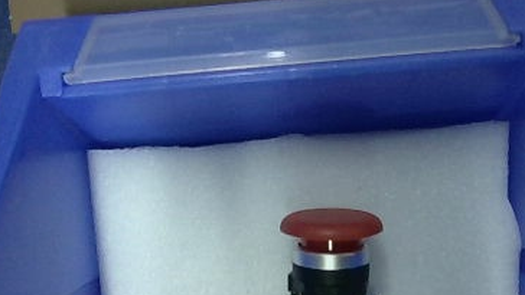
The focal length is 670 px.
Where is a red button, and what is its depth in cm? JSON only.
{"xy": [325, 229], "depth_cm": 23.8}
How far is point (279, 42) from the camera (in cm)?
23.4
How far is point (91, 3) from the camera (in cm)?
29.5
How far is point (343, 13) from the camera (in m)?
0.241
